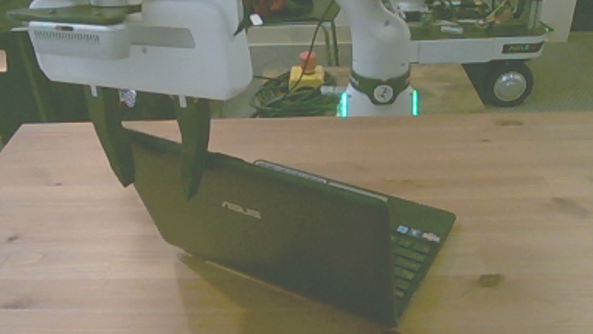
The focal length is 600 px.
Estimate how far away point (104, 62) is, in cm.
48.8
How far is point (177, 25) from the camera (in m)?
0.44
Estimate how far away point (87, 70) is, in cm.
50.0
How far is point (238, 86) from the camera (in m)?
0.45
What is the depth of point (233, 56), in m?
0.44
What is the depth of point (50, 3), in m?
0.47
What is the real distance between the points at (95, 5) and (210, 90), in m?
0.11
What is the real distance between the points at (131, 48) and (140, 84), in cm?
2.9
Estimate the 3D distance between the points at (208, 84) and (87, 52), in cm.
11.7
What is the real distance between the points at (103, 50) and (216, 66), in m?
0.11
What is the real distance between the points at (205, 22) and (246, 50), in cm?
4.1
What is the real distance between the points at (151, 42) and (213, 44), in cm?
5.7
